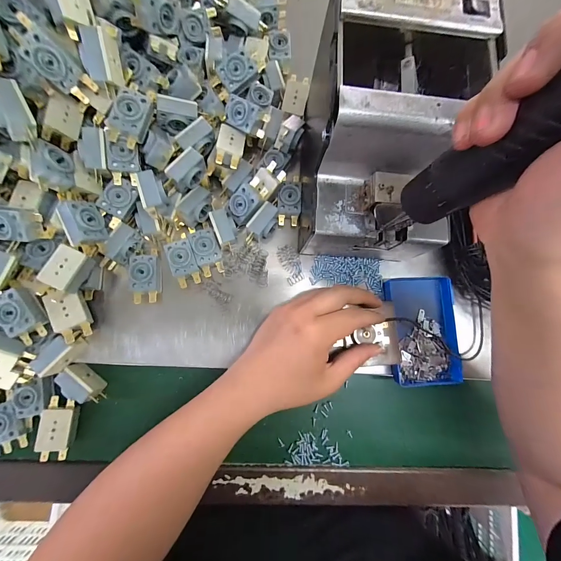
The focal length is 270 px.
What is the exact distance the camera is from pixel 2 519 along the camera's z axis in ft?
3.054

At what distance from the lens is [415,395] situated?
0.314 metres

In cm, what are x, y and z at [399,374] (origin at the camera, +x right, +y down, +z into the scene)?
(12.6, 10.0, 28.6)

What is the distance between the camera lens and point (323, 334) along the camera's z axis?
21.7 centimetres

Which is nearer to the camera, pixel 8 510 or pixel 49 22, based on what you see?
pixel 49 22

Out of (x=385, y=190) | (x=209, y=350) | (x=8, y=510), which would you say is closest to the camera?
(x=385, y=190)

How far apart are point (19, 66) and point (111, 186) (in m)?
0.103

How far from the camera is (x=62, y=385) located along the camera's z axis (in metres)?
0.266

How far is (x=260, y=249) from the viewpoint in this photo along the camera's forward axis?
297 millimetres

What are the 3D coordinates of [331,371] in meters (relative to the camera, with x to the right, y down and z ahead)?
(0.045, 0.081, 0.239)

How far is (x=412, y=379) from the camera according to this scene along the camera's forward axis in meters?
0.286

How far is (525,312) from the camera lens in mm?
154

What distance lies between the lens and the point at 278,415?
11.79 inches

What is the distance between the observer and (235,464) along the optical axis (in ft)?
0.940

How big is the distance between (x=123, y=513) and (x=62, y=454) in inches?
3.89

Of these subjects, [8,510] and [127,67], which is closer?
[127,67]

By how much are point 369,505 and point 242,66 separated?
48.1 cm

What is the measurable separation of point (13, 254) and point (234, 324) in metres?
0.200

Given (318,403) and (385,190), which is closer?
(385,190)

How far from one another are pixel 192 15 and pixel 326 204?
253 millimetres

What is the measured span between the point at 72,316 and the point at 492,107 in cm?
33.0

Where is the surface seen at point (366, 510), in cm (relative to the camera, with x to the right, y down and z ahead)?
(9.5, 25.1, 29.5)

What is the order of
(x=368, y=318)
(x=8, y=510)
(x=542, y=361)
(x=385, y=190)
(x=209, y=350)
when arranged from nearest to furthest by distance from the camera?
(x=542, y=361), (x=385, y=190), (x=368, y=318), (x=209, y=350), (x=8, y=510)
